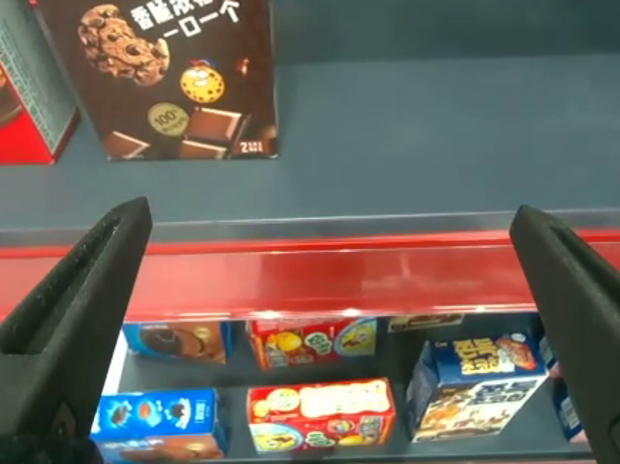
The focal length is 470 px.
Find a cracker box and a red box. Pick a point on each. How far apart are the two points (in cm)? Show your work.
Cracker box: at (319, 416), depth ≈ 44.5 cm
Red box: at (291, 340), depth ≈ 52.2 cm
Gap across the image ≈ 6.3 cm
Depth gap = 52.2 - 44.5 = 7.7 cm
Total distance = √(gap across the image² + depth gap²) = √(6.3² + 7.7²) = 9.9 cm
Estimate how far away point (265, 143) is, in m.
0.222
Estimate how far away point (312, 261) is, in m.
0.206
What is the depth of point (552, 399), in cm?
51.1
